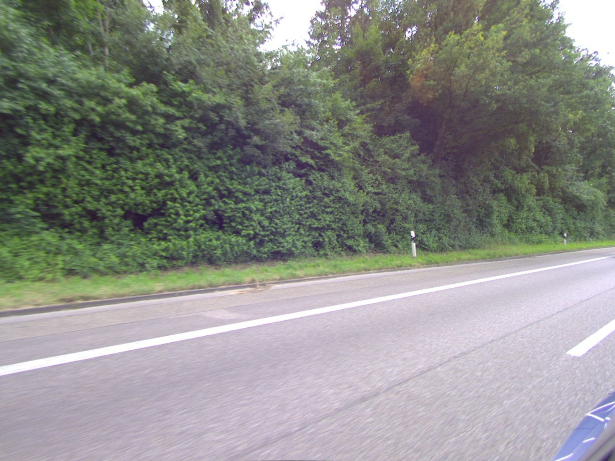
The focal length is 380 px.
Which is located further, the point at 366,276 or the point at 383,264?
the point at 383,264

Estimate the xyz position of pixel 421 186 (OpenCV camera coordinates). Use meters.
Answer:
(6.15, -2.28, 20.89)

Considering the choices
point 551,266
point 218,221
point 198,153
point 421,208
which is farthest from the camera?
point 421,208

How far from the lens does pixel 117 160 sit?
1004 centimetres

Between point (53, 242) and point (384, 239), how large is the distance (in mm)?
12948

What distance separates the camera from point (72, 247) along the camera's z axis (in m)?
9.26

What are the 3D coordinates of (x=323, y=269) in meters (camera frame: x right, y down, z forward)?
(0.48, 1.12, 11.43)

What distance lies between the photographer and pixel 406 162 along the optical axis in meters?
19.0

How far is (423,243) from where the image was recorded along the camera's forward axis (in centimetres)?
1985

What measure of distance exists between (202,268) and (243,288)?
1689 mm

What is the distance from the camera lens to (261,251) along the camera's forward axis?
12604 mm

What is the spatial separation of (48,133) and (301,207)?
7.90 meters

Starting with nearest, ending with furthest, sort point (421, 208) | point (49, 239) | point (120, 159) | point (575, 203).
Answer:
point (49, 239) < point (120, 159) < point (421, 208) < point (575, 203)

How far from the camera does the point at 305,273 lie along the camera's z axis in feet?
35.9

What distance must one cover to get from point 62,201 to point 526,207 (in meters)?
31.7

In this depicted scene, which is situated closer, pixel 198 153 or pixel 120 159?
pixel 120 159

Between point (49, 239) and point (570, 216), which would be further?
point (570, 216)

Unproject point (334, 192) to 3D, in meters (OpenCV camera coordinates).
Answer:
(1.06, -1.43, 14.95)

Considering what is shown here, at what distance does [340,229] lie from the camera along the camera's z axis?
1548 centimetres

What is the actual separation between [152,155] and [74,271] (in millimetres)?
3710

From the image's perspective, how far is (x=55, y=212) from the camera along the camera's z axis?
930cm

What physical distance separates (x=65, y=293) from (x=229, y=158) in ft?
21.2

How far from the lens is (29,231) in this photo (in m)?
8.87
